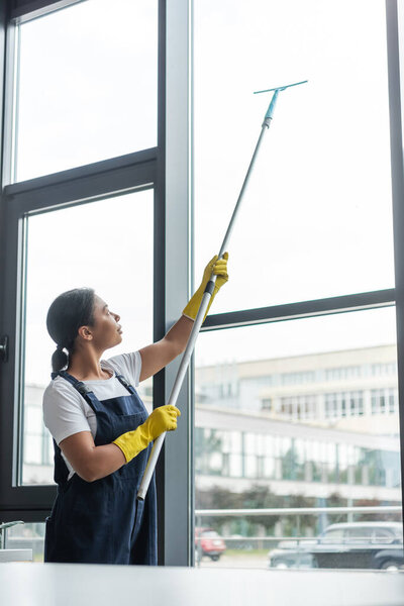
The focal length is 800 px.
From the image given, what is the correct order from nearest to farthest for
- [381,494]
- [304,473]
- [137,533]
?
[137,533]
[381,494]
[304,473]

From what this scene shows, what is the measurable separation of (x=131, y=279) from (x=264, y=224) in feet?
1.62

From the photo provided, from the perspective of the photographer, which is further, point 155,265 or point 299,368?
point 299,368

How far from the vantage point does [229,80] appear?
256 cm

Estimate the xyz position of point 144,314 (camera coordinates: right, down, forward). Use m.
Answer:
(-0.18, 0.04, 2.57)

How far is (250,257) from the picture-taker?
2410mm

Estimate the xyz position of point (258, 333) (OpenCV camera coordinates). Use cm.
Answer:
(19, 11, 275)

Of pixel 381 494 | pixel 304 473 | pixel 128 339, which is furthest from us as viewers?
pixel 304 473

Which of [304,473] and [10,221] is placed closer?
[10,221]

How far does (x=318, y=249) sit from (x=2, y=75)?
150cm

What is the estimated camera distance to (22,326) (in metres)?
2.83

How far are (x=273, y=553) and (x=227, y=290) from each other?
0.89 m

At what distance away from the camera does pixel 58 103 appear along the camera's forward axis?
2928mm

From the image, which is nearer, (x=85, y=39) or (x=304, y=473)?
(x=85, y=39)

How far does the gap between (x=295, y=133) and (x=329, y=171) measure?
7.1 inches

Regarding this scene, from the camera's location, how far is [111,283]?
267cm

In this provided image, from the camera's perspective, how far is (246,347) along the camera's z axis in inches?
114

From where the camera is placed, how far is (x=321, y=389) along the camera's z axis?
5859 mm

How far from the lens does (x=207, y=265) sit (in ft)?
7.64

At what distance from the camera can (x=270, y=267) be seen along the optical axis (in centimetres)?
236

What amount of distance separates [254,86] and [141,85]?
0.44 meters

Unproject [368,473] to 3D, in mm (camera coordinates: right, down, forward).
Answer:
(956, 980, 4621)

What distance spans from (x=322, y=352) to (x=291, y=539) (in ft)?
2.85
